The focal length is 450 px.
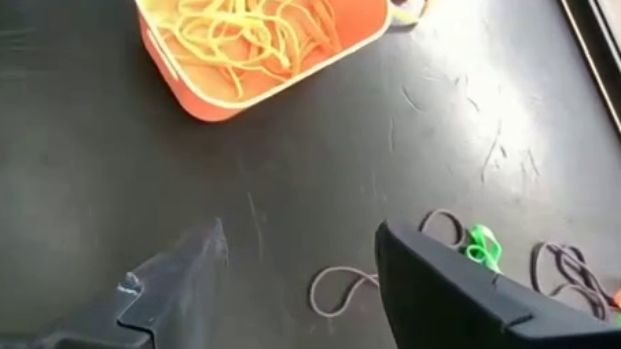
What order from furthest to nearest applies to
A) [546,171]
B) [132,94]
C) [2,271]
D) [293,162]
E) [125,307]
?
[546,171]
[293,162]
[132,94]
[2,271]
[125,307]

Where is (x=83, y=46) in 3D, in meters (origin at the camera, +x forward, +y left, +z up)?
(0.273, 0.147, 0.083)

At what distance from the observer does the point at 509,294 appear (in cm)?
7.1

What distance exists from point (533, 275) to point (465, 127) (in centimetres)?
13.7

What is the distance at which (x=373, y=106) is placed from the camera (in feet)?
1.18

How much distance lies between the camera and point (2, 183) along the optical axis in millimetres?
239

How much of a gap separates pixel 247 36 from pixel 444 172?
0.19 m

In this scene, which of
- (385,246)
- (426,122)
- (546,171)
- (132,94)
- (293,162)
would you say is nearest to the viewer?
(385,246)

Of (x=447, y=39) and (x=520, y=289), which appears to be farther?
(x=447, y=39)

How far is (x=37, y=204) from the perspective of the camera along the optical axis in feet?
0.81

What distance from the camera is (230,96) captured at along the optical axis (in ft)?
0.95

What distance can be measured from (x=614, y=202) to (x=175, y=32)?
17.09 inches

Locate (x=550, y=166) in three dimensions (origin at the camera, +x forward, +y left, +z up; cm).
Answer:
(43.1, -21.7, 0.7)

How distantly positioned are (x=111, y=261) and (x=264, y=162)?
11.9cm

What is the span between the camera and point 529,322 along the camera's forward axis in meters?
0.06

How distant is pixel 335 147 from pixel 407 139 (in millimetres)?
66

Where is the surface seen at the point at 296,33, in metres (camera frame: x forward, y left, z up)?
(0.320, 0.011, 0.102)

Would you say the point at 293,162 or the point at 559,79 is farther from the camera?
the point at 559,79

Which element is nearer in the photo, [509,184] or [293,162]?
[293,162]

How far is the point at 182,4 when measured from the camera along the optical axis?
0.29 m

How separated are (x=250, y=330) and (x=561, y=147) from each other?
33.9cm

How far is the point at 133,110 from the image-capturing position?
10.99 inches

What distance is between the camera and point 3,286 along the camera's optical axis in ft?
0.75
